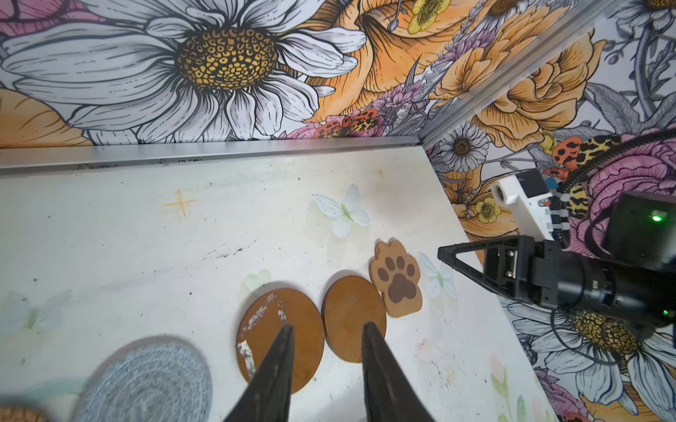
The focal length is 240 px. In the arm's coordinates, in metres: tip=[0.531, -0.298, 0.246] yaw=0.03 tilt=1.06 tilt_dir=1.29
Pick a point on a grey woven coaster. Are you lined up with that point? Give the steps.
Grey woven coaster: at (156, 385)
Going straight down, the gripper lands at: (230, 345)
Error right in the picture ~ -0.062 m
Error up in the picture ~ -0.031 m
Picture right, in the arm's axes = (cos(yaw), sin(yaw)) = (cos(0.03), sin(0.03)) = (1.000, 0.030)
Picture up, in the arm's axes = (-sin(yaw), cos(yaw)) = (-0.030, 1.000)
Move = error right * picture right + error up * picture up = -0.062 * (1.000, 0.030) + (-0.031) * (-0.030, 1.000) = (-0.061, -0.033) m
New position = tip + move = (0.531, -0.298) + (-0.061, -0.033) = (0.470, -0.331) m
Distance to move = sqrt((-0.061)**2 + (-0.033)**2) = 0.069 m
Lined up (within 0.02 m)? 0.069 >= 0.02, so no
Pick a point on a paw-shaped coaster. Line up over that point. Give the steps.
Paw-shaped coaster: at (393, 270)
Going straight down, the gripper lands at: (230, 345)
Error right in the picture ~ 0.252 m
Error up in the picture ~ 0.107 m
Picture right, in the arm's axes = (cos(yaw), sin(yaw)) = (cos(0.03), sin(0.03)) = (1.000, 0.030)
Picture up, in the arm's axes = (-sin(yaw), cos(yaw)) = (-0.030, 1.000)
Move = error right * picture right + error up * picture up = 0.252 * (1.000, 0.030) + 0.107 * (-0.030, 1.000) = (0.249, 0.115) m
New position = tip + move = (0.531, -0.298) + (0.249, 0.115) = (0.780, -0.183) m
Distance to move = sqrt(0.249**2 + 0.115**2) = 0.274 m
Lined up already (within 0.02 m)? 0.274 >= 0.02, so no
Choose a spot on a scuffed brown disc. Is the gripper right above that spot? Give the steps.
Scuffed brown disc: at (353, 306)
Going straight down, the gripper lands at: (230, 345)
Error right in the picture ~ 0.161 m
Error up in the picture ~ 0.045 m
Picture right, in the arm's axes = (cos(yaw), sin(yaw)) = (cos(0.03), sin(0.03)) = (1.000, 0.030)
Picture up, in the arm's axes = (-sin(yaw), cos(yaw)) = (-0.030, 1.000)
Move = error right * picture right + error up * picture up = 0.161 * (1.000, 0.030) + 0.045 * (-0.030, 1.000) = (0.160, 0.050) m
New position = tip + move = (0.531, -0.298) + (0.160, 0.050) = (0.691, -0.248) m
Distance to move = sqrt(0.160**2 + 0.050**2) = 0.168 m
Lined up (within 0.02 m)? 0.168 >= 0.02, so no
